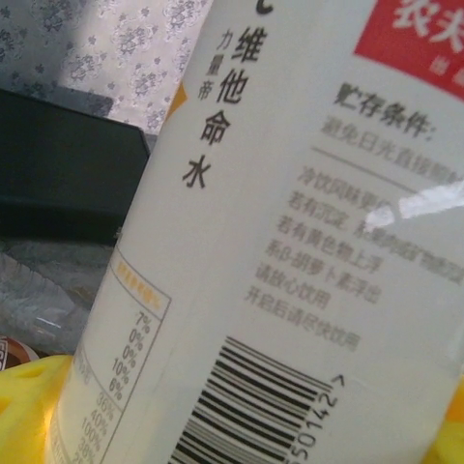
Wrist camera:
To line up with the flat black box at 25,164, the gripper should sidestep left.
In camera directions, the flat black box at 25,164 must be moved to the label at 305,213 by 0.221 m right, 0.076 m down and 0.389 m back.
